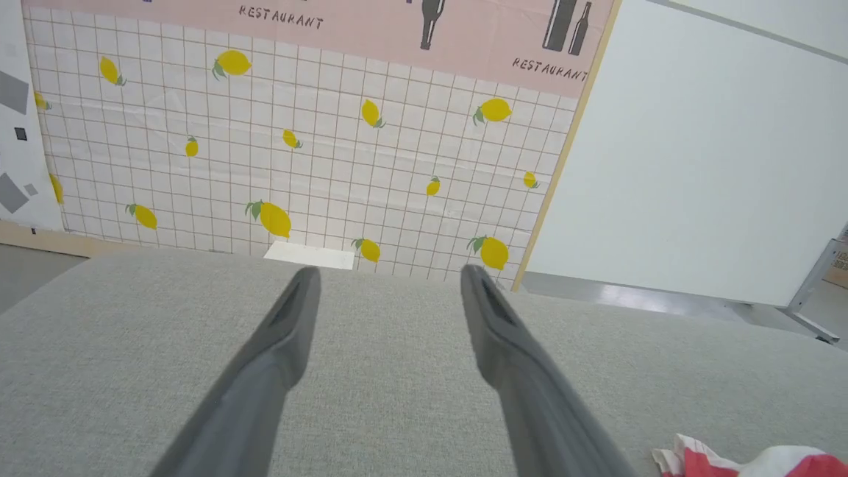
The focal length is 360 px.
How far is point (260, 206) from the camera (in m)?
0.928
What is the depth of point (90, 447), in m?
0.209
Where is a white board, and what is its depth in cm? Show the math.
Pixel: (699, 203)
Edges: (672, 290), (755, 34)
Size in the image = √((755 − 672)² + (290 − 34)²) = 269 px
Real size ≈ 78.9 cm
Depth = focal length × real size ÷ size in the image = 360 × 78.9 ÷ 269 = 105.6 cm
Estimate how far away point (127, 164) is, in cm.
88.0
